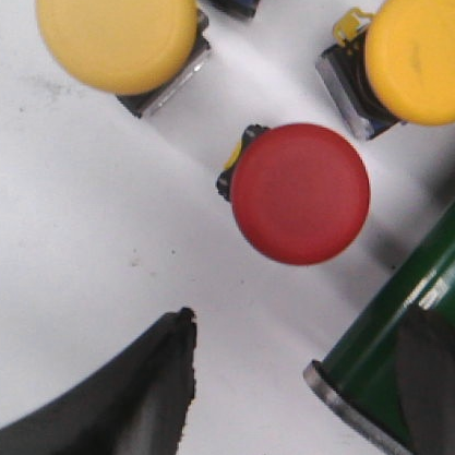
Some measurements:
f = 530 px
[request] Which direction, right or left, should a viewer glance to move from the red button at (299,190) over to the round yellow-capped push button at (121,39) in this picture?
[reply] left
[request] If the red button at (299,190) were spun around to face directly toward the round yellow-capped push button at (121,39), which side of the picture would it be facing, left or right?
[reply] left
